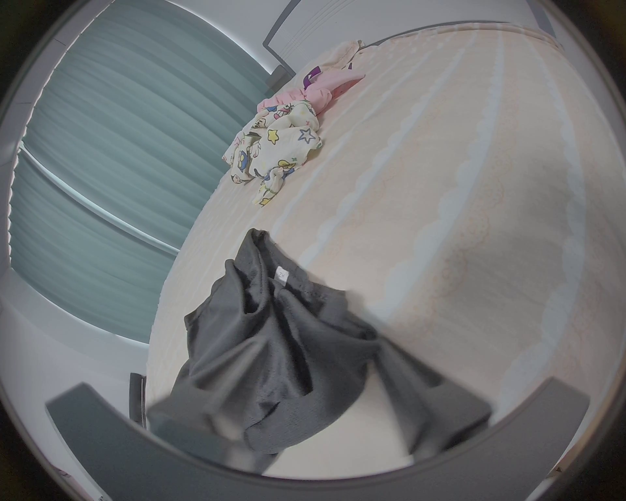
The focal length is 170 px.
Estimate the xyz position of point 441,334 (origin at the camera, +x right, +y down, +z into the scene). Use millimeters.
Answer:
(61, 39, 62)

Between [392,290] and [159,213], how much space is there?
1.792 m

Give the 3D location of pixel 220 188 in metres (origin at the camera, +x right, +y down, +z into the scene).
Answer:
(-0.514, -0.349, 0.843)

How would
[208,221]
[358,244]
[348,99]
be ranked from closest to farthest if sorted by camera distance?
1. [358,244]
2. [348,99]
3. [208,221]

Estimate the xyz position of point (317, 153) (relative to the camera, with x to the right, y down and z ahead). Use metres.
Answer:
(0.008, -0.140, 0.223)

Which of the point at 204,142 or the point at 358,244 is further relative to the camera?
the point at 204,142

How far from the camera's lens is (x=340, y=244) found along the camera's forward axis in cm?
12.8

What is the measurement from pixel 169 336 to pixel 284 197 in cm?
57.1

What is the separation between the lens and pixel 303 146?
0.659 feet

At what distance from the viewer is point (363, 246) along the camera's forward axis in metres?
0.114

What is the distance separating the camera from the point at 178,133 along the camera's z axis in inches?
37.95

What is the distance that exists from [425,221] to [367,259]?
44 mm

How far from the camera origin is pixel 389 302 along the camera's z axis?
3.38 inches

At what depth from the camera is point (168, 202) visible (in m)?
1.166

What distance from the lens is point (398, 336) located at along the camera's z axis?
74 mm

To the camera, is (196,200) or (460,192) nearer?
(460,192)

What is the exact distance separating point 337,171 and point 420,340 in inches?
6.56

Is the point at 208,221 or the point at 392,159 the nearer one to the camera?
the point at 392,159

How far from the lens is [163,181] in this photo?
3.522 feet

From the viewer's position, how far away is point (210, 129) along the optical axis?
108.8 centimetres

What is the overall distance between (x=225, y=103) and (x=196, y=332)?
1.679 meters

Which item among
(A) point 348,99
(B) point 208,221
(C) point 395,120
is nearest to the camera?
(C) point 395,120

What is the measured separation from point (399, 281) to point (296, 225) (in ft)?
0.386
